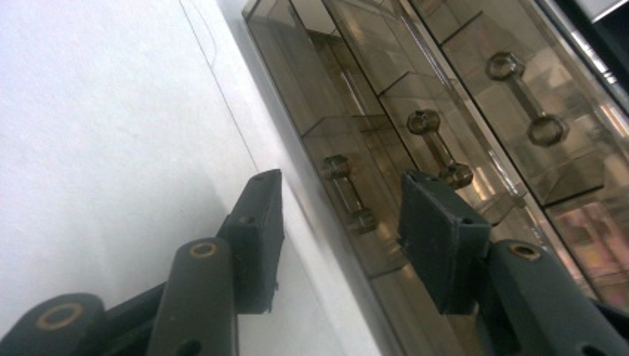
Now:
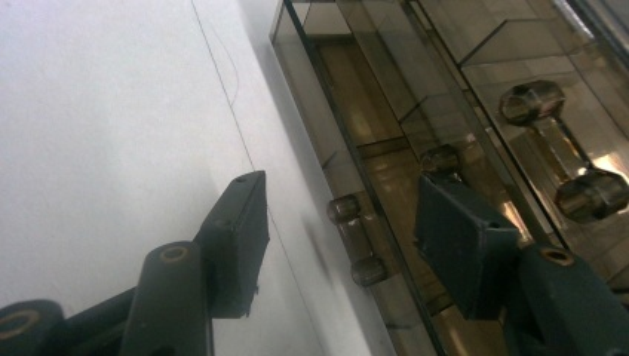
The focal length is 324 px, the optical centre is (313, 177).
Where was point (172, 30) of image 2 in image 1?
out of view
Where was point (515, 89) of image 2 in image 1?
[498, 55]
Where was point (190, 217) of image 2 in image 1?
[181, 169]
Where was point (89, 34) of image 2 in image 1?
out of view
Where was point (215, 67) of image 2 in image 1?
[192, 28]
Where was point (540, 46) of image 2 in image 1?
[509, 30]
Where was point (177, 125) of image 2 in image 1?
[157, 74]
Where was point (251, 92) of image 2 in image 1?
[228, 59]
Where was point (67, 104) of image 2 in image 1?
[18, 22]
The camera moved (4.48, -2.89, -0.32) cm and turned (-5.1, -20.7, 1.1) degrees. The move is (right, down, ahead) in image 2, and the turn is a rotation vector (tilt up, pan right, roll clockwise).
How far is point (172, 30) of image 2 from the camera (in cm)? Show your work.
Match in image 1: out of view, so can't triangulate
Depth ≈ 15.8 cm
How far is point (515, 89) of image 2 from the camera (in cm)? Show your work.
Match in image 1: (498, 55)
Lens distortion: small
Without the rotation = (498, 55) rotated by (5.1, 20.7, -1.1) degrees = (718, -40)
Parallax in x = 718 - 515 = 203 px
Pixels from centre = 718 - 313 = 405 px
Depth = (focal length · move right - pixels from centre · move ahead) / parallax = (324 · 4.48 - 405 · (-0.32)) / 203 = (1451.52 - (-129.6)) / 203 = 1581.12 / 203 = 7.8 cm
